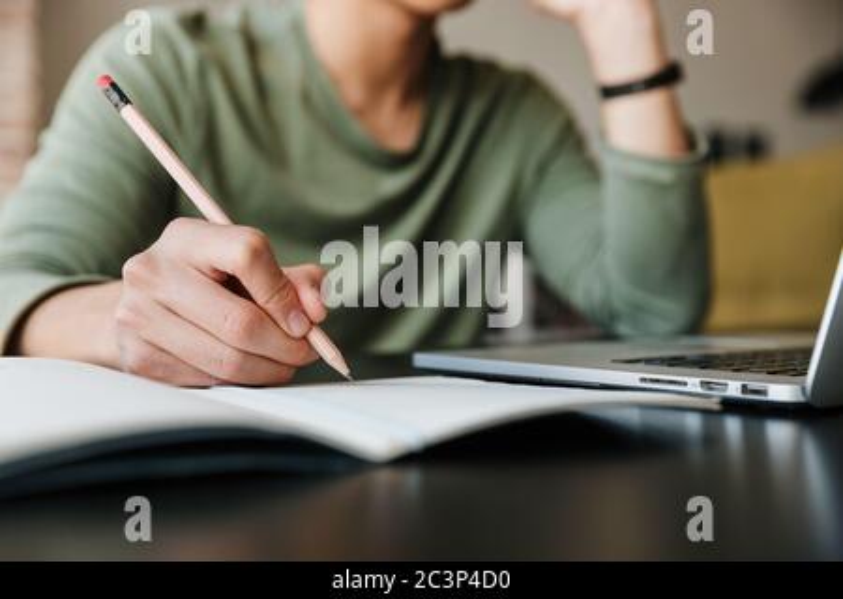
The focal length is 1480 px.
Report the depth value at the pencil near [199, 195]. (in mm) 706mm
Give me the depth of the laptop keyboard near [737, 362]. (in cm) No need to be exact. 75cm
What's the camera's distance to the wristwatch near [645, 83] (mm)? 1181mm
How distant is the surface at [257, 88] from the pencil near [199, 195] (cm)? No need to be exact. 50cm
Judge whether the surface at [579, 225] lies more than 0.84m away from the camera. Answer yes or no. yes
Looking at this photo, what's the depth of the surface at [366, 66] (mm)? 1248mm
